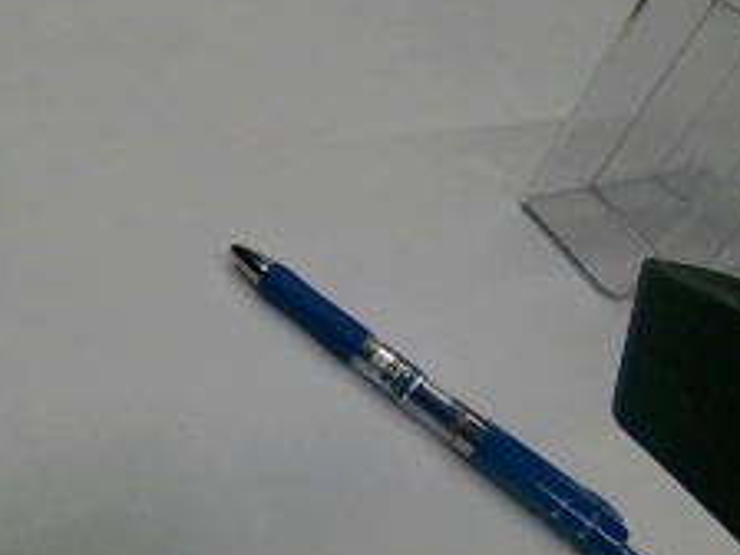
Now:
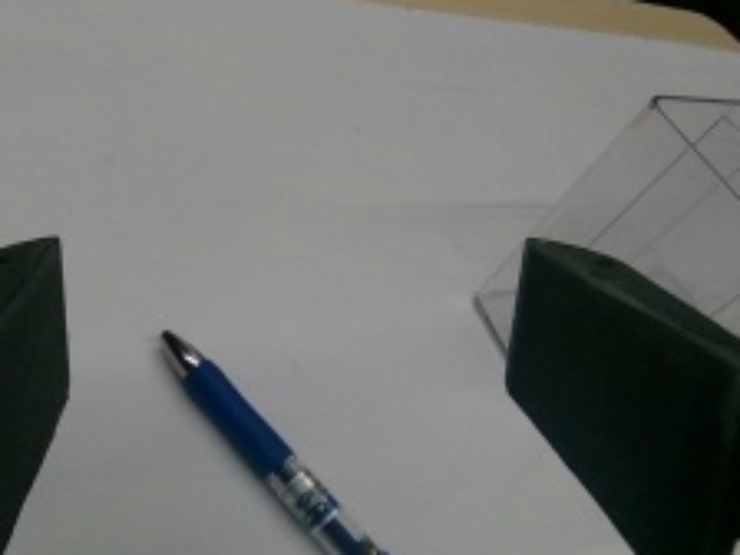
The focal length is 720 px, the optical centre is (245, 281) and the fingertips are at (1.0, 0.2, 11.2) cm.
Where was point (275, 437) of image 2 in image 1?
[352, 322]
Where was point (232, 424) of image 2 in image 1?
[309, 317]
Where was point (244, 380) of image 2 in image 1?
[314, 279]
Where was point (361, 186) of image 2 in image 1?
[392, 120]
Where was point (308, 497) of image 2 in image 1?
[392, 369]
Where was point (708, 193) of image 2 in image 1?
out of view
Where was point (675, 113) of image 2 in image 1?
out of view
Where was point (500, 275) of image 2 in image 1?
[538, 181]
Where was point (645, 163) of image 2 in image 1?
[672, 29]
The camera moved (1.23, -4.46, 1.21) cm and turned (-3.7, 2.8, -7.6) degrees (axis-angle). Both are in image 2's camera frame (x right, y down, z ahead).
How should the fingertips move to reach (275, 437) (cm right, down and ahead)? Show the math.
In image 1: (352, 322)
Lens distortion: small
Corrected for the turn = (352, 322) rotated by (3.7, -2.8, 7.6) degrees = (313, 287)
Parallax in y = 287 - 437 = -150 px
Pixels from centre = 287 - 281 = 6 px
Depth = (focal length · move down - pixels from centre · move ahead) / parallax = (720 · (-4.46) - 6 · 1.21) / (-150) = (-3211.2 - 7.26) / (-150) = -3218.46 / (-150) = 21.5 cm
Right of the camera = (x - centre x) · depth / focal length = (275 - 245) · 21.5 / 720 = 0.9 cm
Down from the camera = (y - centre y) · depth / focal length = (437 - 281) · 21.5 / 720 = 4.7 cm
From the fingertips = (right, down, depth) - fingertips = (0.9, 4.7, 21.5) - (1.0, 0.2, 11.2) = (-0.1, 4.5, 10.3) cm
Is that point where the fingertips would close? no
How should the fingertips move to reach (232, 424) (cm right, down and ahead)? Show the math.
In image 1: (309, 317)
Lens distortion: small
Corrected for the turn = (309, 317) rotated by (3.7, -2.8, 7.6) degrees = (271, 276)
Parallax in y = 276 - 424 = -148 px
Pixels from centre = 276 - 281 = -5 px
Depth = (focal length · move down - pixels from centre · move ahead) / parallax = (720 · (-4.46) - (-5) · 1.21) / (-148) = (-3211.2 - (-6.05)) / (-148) = -3205.15 / (-148) = 21.7 cm
Right of the camera = (x - centre x) · depth / focal length = (232 - 245) · 21.7 / 720 = -0.4 cm
Down from the camera = (y - centre y) · depth / focal length = (424 - 281) · 21.7 / 720 = 4.3 cm
From the fingertips = (right, down, depth) - fingertips = (-0.4, 4.3, 21.7) - (1.0, 0.2, 11.2) = (-1.4, 4.1, 10.5) cm
Is that point where the fingertips would close? no
